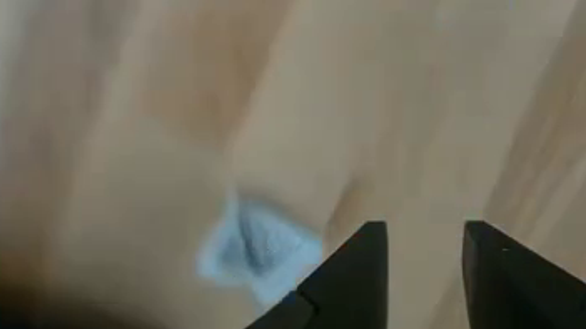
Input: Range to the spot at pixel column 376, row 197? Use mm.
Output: 187 mm.
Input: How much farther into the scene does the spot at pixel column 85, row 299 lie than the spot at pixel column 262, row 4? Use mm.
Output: 33 mm.
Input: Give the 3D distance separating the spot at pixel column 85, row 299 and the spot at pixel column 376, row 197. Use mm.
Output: 106 mm.
